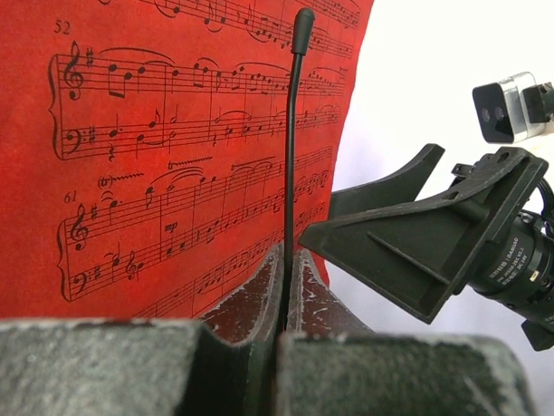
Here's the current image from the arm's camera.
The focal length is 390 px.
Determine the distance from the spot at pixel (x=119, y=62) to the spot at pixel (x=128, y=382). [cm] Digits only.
10.2

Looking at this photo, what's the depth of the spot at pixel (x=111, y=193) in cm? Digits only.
12.7

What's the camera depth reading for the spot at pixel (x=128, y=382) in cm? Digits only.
3.3

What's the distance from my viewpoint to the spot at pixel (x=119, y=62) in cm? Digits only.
11.3

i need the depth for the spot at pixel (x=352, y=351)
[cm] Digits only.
3.3

